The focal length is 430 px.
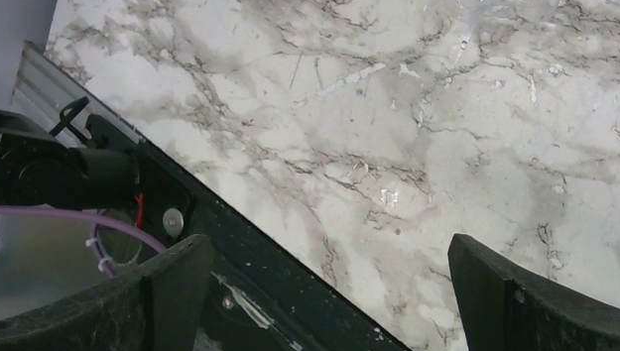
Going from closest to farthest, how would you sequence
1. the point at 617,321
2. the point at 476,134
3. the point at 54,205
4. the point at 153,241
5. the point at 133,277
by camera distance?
the point at 617,321, the point at 133,277, the point at 476,134, the point at 54,205, the point at 153,241

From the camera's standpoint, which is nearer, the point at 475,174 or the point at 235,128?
the point at 475,174

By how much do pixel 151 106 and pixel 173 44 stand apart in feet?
0.230

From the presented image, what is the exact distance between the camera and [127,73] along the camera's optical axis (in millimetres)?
498

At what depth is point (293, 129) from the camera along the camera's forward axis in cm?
36.8

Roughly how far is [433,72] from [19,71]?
60.1cm

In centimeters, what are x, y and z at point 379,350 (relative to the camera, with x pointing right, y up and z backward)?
(5.3, -13.4, -32.2)

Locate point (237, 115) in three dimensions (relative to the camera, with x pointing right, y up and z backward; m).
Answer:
(-0.065, 0.055, -0.404)

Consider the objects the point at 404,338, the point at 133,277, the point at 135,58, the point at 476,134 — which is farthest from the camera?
the point at 135,58

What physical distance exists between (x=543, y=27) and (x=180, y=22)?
34.0cm

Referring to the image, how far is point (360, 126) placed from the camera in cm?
33.1

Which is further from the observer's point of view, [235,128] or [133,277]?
[235,128]

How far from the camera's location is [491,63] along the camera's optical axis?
0.275 metres

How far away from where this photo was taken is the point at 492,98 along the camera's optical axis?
0.900 ft

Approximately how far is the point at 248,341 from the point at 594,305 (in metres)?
0.356

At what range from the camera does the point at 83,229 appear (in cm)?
54.8

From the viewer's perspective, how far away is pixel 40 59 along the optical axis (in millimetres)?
609

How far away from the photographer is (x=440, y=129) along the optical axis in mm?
294

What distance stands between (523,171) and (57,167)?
0.372 metres

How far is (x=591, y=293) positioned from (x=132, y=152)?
441mm

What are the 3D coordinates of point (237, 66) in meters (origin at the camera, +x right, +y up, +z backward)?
(-0.065, 0.099, -0.403)

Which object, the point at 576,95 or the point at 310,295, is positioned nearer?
the point at 576,95

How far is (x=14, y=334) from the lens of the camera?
2.84 inches
